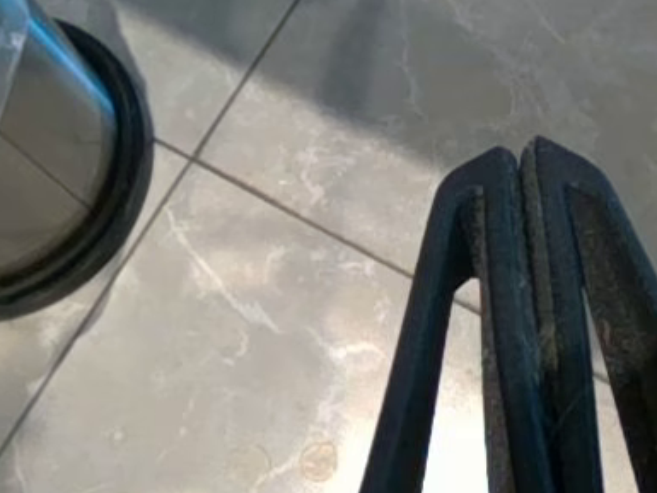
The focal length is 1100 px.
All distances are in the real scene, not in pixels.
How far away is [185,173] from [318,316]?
0.468 ft

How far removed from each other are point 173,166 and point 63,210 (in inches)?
3.38

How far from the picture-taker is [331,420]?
2.318 ft

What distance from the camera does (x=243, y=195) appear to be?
2.505ft

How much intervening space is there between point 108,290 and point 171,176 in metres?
0.090

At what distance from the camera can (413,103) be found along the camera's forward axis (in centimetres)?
76.0

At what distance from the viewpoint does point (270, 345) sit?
2.391ft

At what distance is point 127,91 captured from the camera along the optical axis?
2.580 feet

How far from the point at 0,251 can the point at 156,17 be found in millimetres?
211

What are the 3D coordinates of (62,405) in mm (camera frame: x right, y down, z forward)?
(-173, 105, 744)

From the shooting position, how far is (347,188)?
29.58 inches

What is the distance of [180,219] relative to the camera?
767 mm

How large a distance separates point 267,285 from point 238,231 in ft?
0.146

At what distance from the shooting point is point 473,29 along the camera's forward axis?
0.769 metres

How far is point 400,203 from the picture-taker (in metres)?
0.737

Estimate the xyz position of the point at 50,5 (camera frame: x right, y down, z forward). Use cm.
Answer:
(-20.1, -17.6, 82.4)

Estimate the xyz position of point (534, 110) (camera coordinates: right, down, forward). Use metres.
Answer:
(0.143, -0.093, 0.743)

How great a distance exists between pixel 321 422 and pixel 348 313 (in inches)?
2.87
